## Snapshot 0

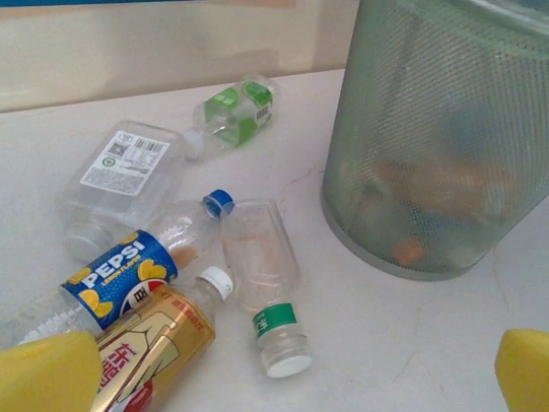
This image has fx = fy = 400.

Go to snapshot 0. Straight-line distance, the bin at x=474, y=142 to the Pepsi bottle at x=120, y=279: 0.290 m.
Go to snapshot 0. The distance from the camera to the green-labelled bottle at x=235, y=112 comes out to 0.501 m.
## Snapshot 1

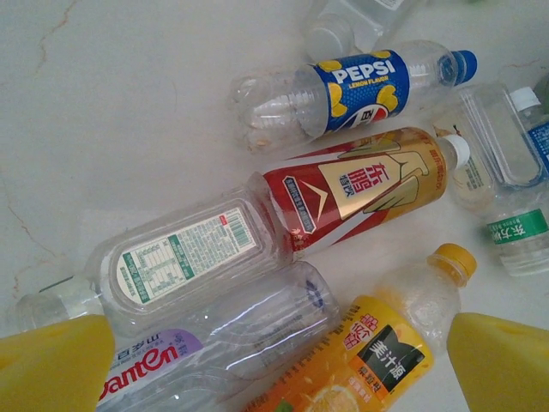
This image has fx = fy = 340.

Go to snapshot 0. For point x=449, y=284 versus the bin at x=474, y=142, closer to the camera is the bin at x=474, y=142.
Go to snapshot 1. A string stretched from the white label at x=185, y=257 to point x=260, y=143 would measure 0.103 m.
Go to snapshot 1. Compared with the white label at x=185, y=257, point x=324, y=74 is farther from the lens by 0.055 m.
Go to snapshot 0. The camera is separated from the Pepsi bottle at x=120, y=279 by 0.322 m.
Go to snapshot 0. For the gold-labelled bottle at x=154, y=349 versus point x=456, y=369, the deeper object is point x=456, y=369.
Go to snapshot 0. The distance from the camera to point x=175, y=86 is 0.608 m.
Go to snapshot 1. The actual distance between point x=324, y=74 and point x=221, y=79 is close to 0.098 m.
